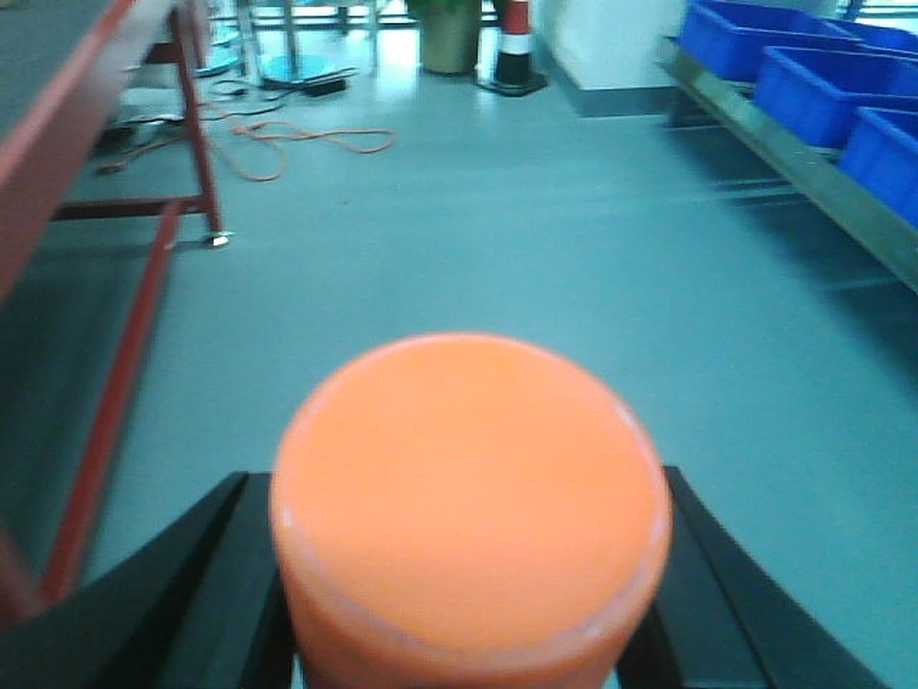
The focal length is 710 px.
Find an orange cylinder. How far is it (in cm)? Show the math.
Position in the image: (469, 474)
Opposite edges: (270, 511), (672, 511)
Size in pixels = 672 − 270 = 402 px
True size ≈ 4.9 cm
Depth = focal length × true size / size in pixels = 710 × 4.9 / 402 = 8.7 cm
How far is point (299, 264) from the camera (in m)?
2.070
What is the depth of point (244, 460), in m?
1.481
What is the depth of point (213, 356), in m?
1.710
